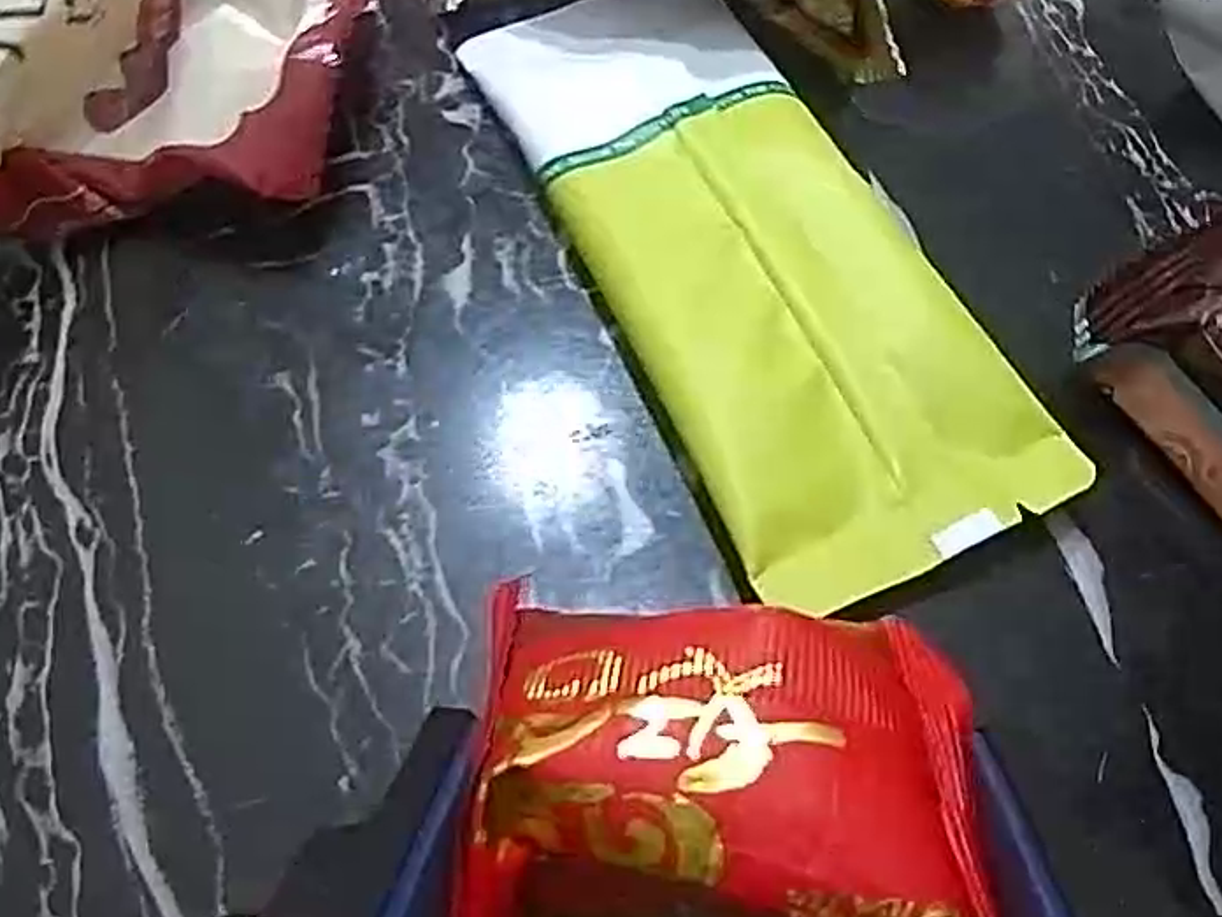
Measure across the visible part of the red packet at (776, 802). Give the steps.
Physical size ≈ 4.8 cm
Opposite edges: (473, 793), (973, 809)
Size in pixels = √((973 − 473)² + (809 − 793)²) = 500 px
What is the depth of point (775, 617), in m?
0.105
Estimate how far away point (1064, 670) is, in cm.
14.3
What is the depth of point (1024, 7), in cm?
22.4
